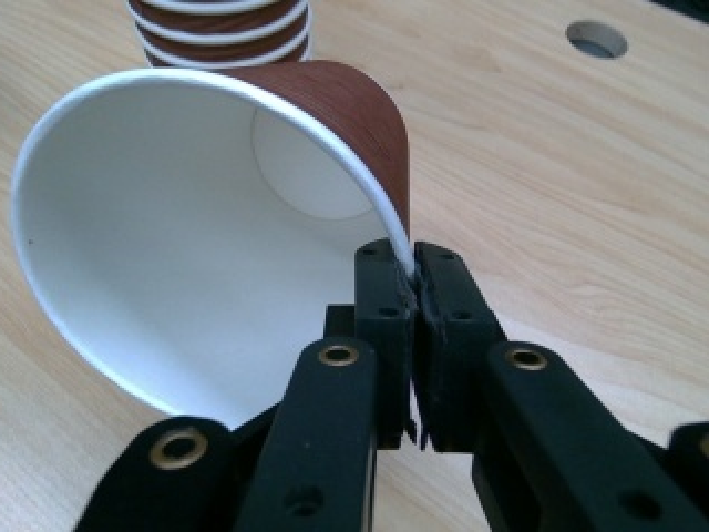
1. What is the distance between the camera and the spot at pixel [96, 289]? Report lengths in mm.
145 mm.
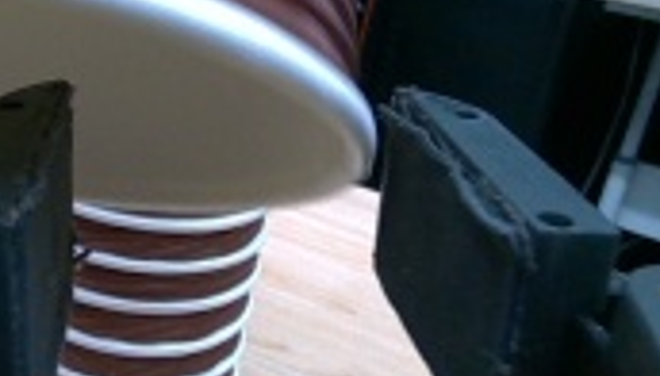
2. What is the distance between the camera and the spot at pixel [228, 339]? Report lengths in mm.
285 mm.
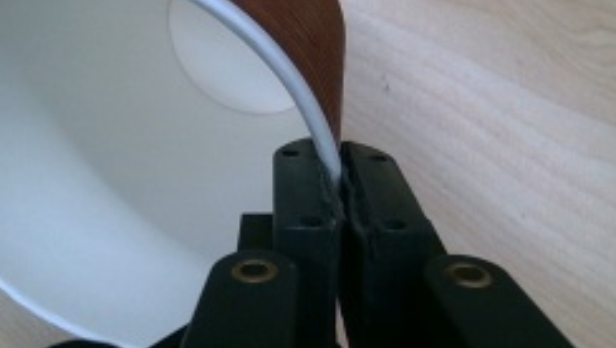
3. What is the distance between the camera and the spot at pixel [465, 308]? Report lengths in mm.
67 mm.
